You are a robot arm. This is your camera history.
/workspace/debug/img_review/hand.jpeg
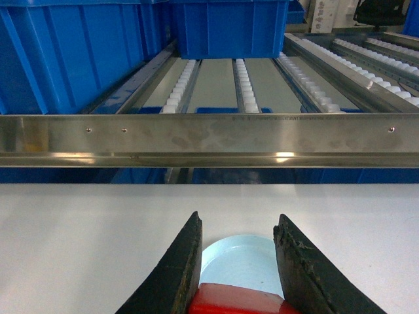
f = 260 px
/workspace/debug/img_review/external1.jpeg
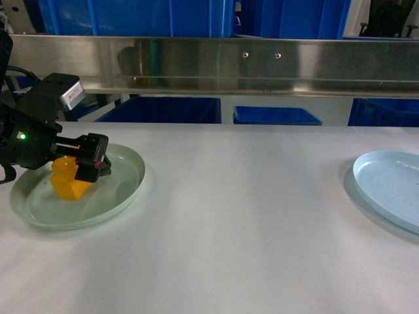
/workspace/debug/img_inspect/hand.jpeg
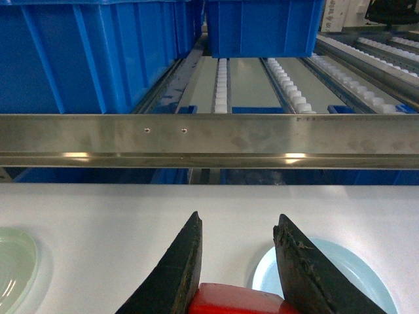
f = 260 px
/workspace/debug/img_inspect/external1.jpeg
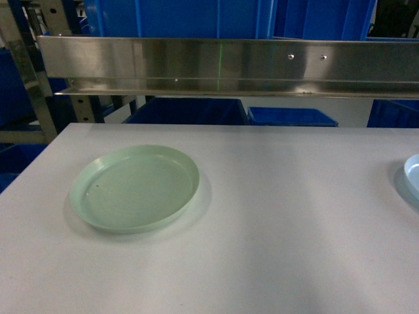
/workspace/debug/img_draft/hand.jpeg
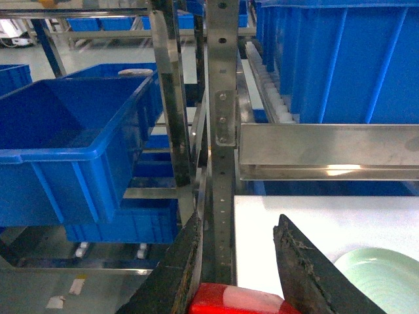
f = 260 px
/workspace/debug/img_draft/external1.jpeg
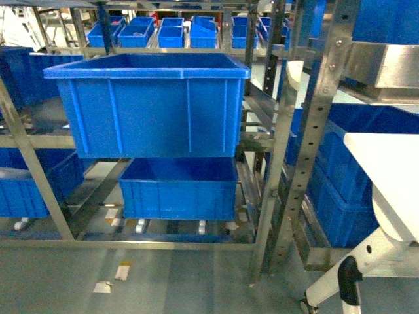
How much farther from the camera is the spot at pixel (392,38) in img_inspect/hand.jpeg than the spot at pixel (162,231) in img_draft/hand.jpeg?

0.176 metres

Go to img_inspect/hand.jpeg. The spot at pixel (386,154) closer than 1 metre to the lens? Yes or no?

yes

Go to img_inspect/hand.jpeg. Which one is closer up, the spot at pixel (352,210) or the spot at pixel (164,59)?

the spot at pixel (352,210)

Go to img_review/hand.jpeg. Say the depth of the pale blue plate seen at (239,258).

0.396 metres

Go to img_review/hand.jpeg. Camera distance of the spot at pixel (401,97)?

0.456 metres

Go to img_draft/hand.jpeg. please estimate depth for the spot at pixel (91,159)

0.392 metres

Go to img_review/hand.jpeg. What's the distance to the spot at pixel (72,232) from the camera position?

0.443 metres

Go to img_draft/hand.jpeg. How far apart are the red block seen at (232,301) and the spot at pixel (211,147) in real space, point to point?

0.491 metres

